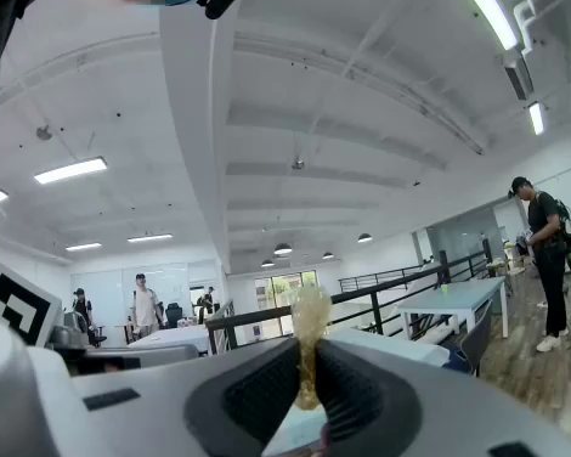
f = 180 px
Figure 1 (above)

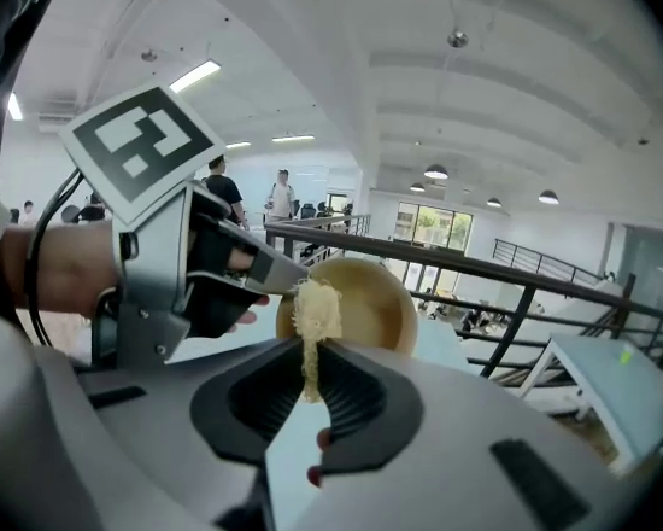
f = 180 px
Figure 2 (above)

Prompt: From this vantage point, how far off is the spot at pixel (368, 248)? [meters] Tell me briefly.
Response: Looks like 0.90 metres.

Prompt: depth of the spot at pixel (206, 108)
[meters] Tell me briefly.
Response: Its depth is about 2.91 metres.

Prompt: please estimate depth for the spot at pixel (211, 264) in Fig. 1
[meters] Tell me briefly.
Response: The camera is 5.37 metres from the spot at pixel (211, 264) in Fig. 1.

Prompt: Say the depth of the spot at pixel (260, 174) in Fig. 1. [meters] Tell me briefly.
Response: That's 3.87 metres.

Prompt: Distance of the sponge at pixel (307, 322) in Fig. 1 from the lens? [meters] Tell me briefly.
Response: 0.09 metres from the camera.

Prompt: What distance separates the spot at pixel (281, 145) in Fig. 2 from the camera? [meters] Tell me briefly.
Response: That's 4.71 metres.

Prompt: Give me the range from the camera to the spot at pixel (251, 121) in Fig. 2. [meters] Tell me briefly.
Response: The depth is 3.75 metres.

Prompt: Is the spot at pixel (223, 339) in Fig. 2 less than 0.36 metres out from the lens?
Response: No

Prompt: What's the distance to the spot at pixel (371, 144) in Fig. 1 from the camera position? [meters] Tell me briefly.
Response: Around 3.22 metres.

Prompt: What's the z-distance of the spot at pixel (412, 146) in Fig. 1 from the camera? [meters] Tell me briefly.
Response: Roughly 3.46 metres from the viewpoint.

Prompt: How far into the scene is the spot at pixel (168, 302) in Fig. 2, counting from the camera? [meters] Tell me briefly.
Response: Close to 0.07 metres.

